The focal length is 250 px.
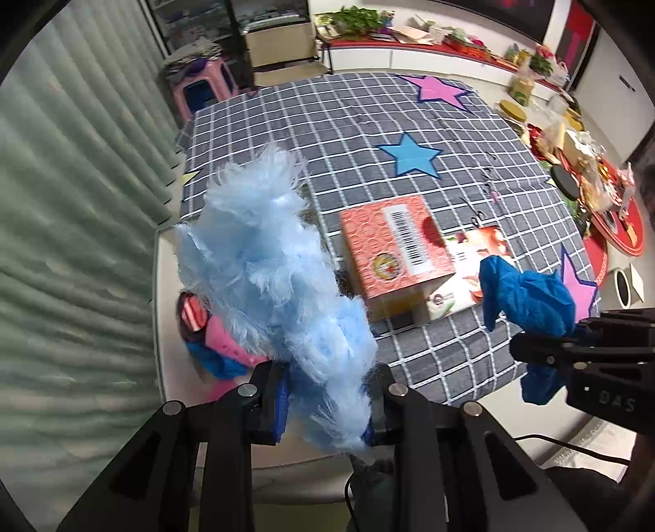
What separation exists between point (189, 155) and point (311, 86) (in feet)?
1.074

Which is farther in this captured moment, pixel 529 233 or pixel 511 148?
pixel 511 148

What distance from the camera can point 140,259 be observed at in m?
0.811

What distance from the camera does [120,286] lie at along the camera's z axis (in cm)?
69.6

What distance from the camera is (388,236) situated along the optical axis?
0.186m

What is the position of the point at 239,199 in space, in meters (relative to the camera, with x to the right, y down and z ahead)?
(-0.025, -0.024, 0.072)

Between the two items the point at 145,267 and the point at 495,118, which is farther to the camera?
the point at 145,267

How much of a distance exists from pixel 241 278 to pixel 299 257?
0.78 inches

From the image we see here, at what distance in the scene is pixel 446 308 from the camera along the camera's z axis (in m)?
0.249

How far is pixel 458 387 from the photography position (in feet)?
0.859

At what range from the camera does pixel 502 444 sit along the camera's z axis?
0.046 m

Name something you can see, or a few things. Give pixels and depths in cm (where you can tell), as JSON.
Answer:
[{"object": "red printed carton", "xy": [397, 250], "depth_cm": 18.2}, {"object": "fluffy light-blue cloth", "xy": [261, 278], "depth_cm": 7.6}, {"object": "green curtain", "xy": [74, 204]}, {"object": "grey checked star cloth", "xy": [368, 130], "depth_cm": 42.0}, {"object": "pink stool", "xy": [204, 86], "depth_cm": 96.7}]

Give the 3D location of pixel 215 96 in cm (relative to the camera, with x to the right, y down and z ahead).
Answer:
(-59.2, -102.0, 104.8)

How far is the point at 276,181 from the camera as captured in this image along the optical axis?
7.7cm

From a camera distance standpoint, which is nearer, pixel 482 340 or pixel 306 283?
pixel 306 283

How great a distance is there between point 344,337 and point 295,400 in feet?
0.111

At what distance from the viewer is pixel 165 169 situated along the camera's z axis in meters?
1.022

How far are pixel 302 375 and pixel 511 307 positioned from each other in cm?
13.1
